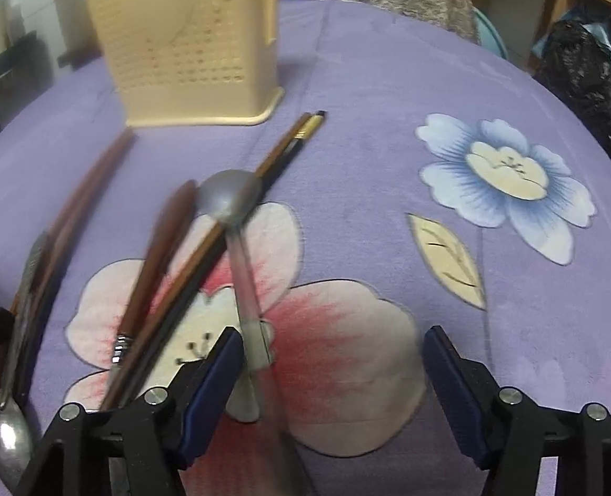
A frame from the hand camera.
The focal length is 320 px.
[request] Does the wooden-handled utensil at (x=163, y=256) appear deeper in the image than point (x=157, y=488)?
[reply] Yes.
[request] Give the depth of point (x=379, y=92) relative to the camera.
[reply] 24.6cm.
[request] Not the pixel distance, the real one: how far is the grey spoon at (x=240, y=256) from the wooden-handled utensil at (x=163, y=256)?
[reply] 3.8cm.
[request] Which sits in front relative to the camera, point (x=514, y=138) or the grey spoon at (x=240, y=256)?
[reply] The grey spoon at (x=240, y=256).
[request] Which object, point (x=487, y=397) or point (x=277, y=311), has more distance to the camera?
[reply] Point (x=277, y=311).
